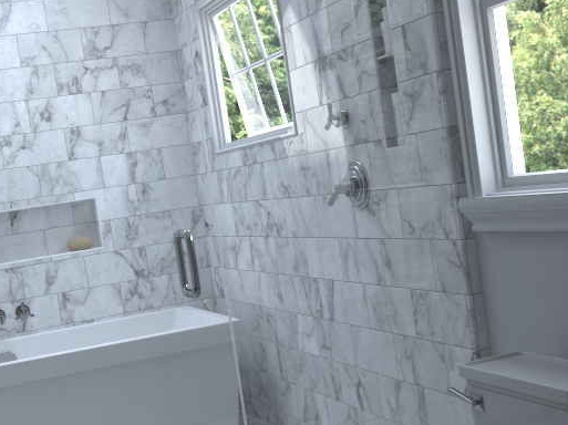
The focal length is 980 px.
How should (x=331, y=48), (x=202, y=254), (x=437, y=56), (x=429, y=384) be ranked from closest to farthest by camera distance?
(x=437, y=56) → (x=429, y=384) → (x=331, y=48) → (x=202, y=254)

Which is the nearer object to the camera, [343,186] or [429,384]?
[429,384]

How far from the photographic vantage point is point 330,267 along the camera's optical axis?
5856 millimetres

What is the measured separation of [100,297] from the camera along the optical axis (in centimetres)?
642

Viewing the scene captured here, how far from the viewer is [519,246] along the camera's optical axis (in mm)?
2704

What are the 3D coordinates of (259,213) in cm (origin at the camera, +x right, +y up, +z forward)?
(-16, 0, 638)

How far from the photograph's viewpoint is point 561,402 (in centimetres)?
217

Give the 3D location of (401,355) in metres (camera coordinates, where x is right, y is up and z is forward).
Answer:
(0.64, -0.79, 5.49)

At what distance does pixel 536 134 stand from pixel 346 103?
8.70 m

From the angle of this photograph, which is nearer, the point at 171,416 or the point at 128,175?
the point at 171,416

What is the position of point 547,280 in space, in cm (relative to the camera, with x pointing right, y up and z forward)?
(68, -18, 262)

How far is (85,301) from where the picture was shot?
638 centimetres

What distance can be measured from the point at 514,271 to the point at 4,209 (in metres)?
4.48

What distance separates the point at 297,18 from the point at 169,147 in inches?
51.8

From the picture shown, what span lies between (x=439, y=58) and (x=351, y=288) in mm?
2997

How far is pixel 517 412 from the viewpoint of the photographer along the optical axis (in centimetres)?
235

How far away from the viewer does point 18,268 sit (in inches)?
249

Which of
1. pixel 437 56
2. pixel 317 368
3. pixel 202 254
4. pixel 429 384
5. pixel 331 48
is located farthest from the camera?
pixel 202 254

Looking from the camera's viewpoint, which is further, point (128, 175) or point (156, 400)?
point (128, 175)

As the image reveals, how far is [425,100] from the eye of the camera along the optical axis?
5.96 meters

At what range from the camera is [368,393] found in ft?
18.3

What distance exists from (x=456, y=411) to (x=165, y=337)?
5.56 feet

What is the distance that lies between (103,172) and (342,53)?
1842mm
